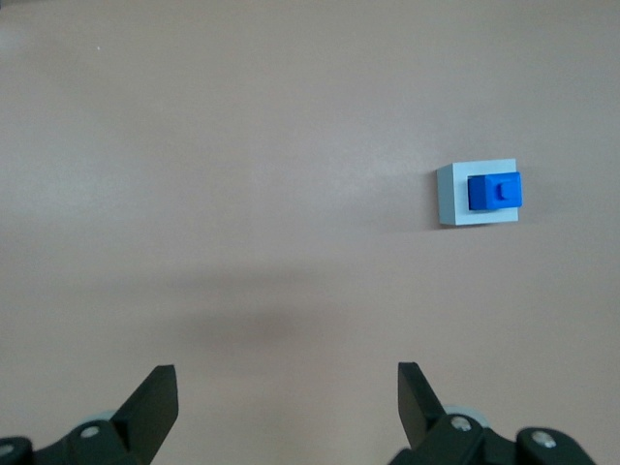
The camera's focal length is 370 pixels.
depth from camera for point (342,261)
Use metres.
0.628 metres
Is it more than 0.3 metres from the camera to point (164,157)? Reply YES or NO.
YES
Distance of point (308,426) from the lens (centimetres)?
64.3 centimetres
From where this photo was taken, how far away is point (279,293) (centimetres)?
63.4 centimetres
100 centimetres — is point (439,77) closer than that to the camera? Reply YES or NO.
YES
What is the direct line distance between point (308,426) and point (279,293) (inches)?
9.4 inches
